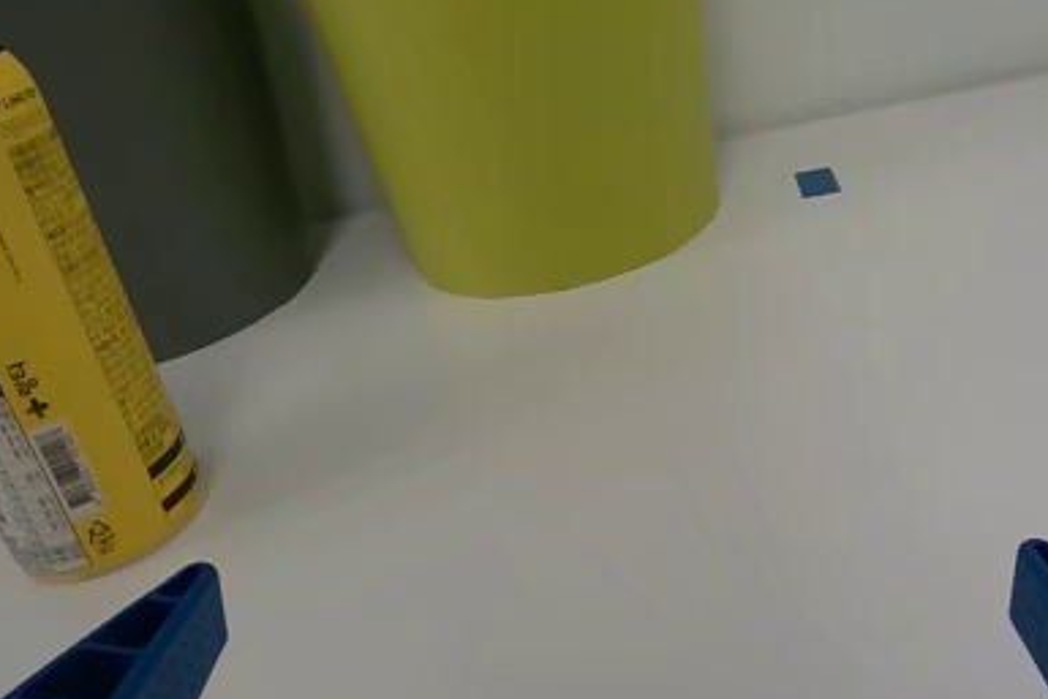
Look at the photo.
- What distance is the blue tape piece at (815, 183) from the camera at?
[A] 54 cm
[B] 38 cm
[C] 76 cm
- [A]
